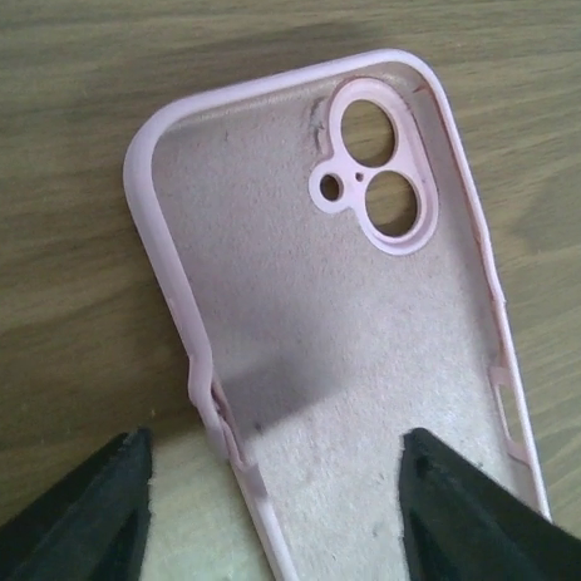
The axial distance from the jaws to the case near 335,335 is 0.03 m.
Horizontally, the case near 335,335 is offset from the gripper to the right.
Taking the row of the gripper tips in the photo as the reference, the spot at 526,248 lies above it.
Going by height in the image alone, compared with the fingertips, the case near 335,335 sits higher.
